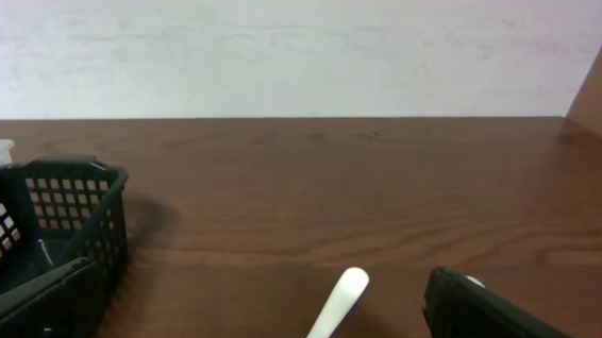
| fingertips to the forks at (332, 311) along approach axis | 133 mm. |
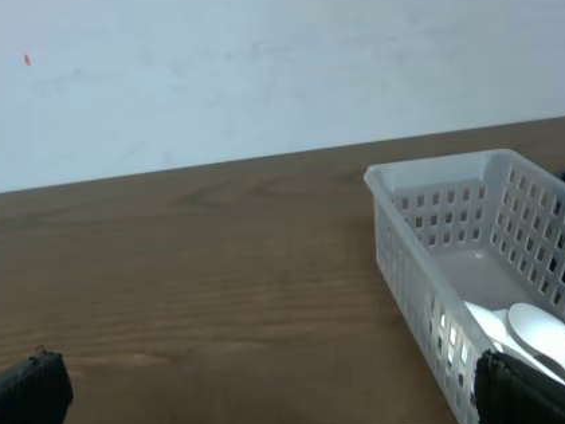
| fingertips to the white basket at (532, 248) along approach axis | 222 mm. |
